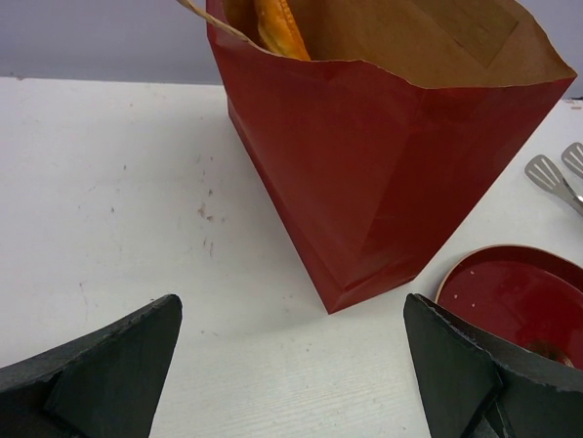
the plate located at <532, 298> is the destination; in depth from the camera, the bag located at <376, 141> goes farther
Toward the bag located at <376, 141>, the plate located at <532, 298> must move in the image in this vertical direction: up.
Horizontal side of the plate located at <532, 298> where the fingertips appear: left
Horizontally, the gripper falls on this side of the bag located at <376, 141> in the photo: left
